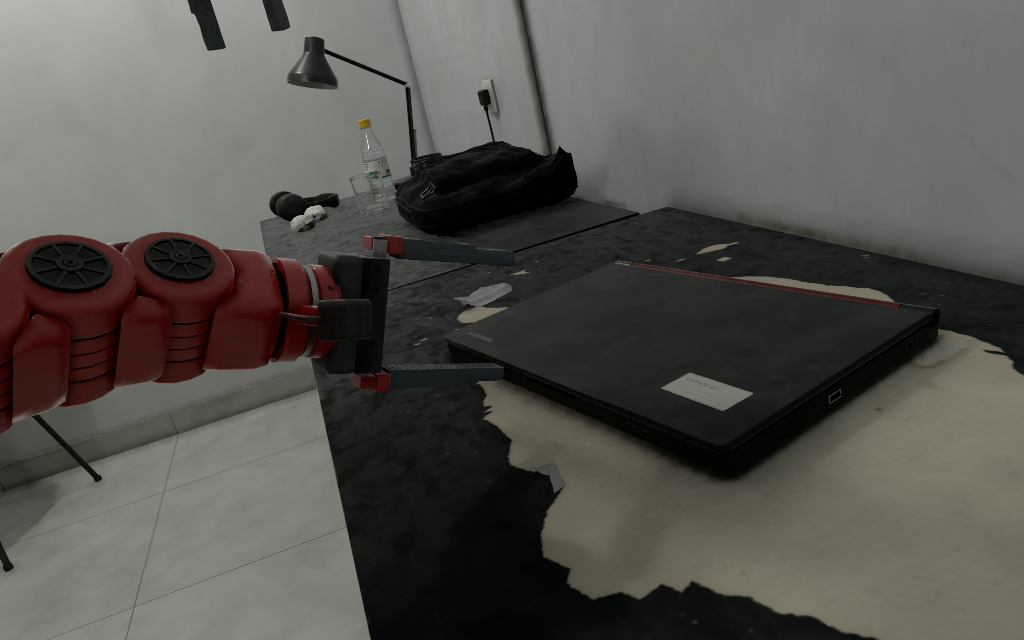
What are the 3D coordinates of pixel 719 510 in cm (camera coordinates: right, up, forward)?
(12.7, -11.7, 45.2)

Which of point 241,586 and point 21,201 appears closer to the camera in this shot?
point 241,586

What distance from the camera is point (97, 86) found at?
7.931 ft

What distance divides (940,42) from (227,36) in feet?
7.840

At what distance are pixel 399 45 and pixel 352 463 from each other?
2.363 m

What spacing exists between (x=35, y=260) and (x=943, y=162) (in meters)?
0.735

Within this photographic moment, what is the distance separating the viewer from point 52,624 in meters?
1.804

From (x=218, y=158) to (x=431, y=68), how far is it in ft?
2.678

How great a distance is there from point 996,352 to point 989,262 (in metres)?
0.168

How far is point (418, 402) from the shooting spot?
2.304 ft

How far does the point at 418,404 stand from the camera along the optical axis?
2.289 feet

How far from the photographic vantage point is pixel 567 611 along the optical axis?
40.0 centimetres

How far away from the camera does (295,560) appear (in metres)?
1.830

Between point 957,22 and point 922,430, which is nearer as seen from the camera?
point 922,430

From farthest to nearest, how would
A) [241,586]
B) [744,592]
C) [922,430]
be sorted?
[241,586] > [922,430] > [744,592]

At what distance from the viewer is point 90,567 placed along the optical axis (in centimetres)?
201.5

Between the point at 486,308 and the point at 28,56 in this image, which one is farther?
the point at 28,56

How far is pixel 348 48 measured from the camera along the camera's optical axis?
262.8 cm

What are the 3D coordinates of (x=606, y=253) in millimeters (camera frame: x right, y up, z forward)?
(133, 94, 1037)

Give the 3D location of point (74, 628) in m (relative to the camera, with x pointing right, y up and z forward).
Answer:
(-1.050, -0.740, 1.769)

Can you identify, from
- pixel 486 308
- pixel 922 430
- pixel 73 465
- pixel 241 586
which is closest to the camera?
pixel 922 430

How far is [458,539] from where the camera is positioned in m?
0.484

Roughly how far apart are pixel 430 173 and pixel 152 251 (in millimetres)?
1035
